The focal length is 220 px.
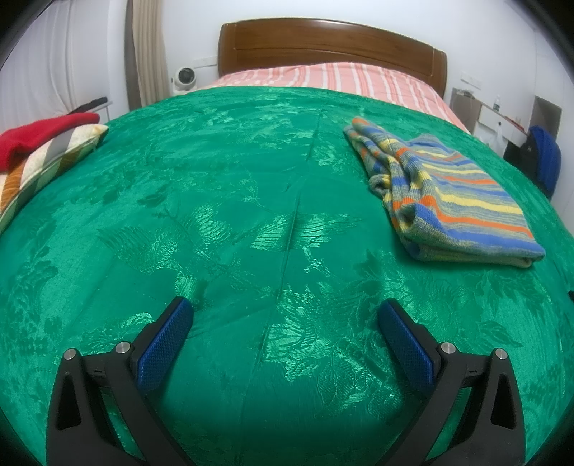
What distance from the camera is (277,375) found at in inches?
2.89

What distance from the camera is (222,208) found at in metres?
0.145

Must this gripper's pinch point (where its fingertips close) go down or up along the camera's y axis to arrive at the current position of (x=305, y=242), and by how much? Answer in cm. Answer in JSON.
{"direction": "up", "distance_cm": 3.1}

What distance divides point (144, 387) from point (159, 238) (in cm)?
9.3

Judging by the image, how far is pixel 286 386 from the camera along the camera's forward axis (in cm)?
7.0

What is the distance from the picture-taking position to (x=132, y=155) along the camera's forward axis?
22.0 centimetres

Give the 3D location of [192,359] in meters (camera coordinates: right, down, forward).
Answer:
(-0.037, 0.051, 0.074)

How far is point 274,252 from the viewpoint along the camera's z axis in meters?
0.119

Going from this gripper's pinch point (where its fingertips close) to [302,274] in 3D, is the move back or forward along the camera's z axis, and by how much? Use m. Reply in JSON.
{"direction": "back", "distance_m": 0.021}

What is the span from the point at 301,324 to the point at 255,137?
0.747ft

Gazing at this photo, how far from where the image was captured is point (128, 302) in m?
0.088

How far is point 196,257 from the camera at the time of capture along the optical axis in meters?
0.113

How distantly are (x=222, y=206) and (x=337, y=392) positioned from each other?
0.129m

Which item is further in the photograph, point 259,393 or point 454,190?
point 454,190

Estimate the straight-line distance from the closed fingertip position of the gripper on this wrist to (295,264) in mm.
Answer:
26

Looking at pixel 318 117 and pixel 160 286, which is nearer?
pixel 160 286

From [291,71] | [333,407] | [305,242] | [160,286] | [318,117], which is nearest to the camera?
[333,407]

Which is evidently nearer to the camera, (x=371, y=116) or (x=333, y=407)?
(x=333, y=407)

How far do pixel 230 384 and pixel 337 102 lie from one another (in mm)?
636

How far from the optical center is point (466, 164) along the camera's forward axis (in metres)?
0.190

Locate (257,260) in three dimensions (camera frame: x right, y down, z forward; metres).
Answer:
(-0.014, 0.013, 0.115)

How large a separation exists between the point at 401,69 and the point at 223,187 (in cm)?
170.8

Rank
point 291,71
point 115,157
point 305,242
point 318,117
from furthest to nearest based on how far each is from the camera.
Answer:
point 291,71
point 318,117
point 115,157
point 305,242

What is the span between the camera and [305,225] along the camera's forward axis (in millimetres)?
136

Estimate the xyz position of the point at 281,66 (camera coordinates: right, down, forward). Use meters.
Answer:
(-0.013, -1.134, 1.174)

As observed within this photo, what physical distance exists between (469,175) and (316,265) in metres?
0.212

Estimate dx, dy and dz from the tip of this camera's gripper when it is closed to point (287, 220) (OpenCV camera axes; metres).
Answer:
(0.002, -0.044, 0.008)
